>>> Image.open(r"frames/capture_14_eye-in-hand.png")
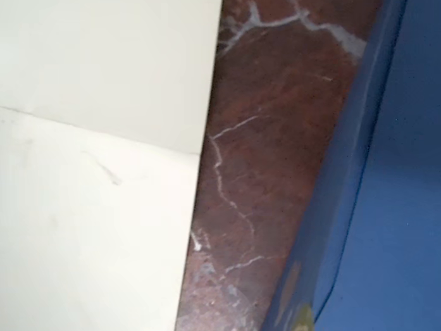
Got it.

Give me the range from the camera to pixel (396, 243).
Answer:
About 5 in
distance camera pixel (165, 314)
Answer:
About 6 in
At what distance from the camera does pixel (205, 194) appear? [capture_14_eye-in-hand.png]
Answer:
About 6 in
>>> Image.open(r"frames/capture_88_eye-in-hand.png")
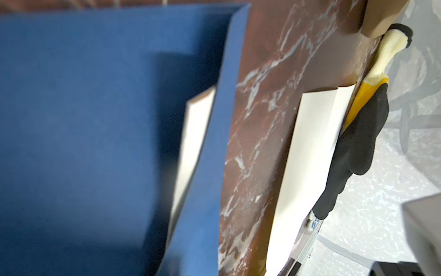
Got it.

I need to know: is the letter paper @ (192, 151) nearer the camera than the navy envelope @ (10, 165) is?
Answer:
No
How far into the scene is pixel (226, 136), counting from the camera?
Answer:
About 3 in
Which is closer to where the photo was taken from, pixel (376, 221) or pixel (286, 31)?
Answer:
Pixel (286, 31)
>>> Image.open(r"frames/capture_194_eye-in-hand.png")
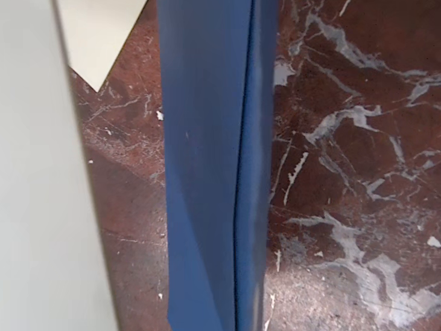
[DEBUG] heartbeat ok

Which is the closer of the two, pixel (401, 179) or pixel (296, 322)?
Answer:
Pixel (401, 179)
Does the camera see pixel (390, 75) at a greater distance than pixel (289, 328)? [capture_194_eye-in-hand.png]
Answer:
No
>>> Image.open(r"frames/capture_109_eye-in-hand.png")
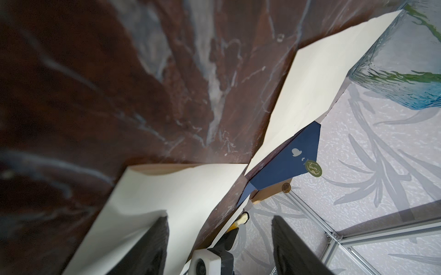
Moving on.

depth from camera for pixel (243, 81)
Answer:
About 3 in
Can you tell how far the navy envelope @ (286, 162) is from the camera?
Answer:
About 10 in
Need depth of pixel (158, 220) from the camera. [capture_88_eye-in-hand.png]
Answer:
About 3 in
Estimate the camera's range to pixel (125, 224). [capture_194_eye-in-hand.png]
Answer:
About 11 in
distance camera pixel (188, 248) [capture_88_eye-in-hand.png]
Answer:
About 4 in
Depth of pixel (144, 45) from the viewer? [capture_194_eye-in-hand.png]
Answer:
About 10 in
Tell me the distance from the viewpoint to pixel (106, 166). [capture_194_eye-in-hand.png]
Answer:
About 11 in
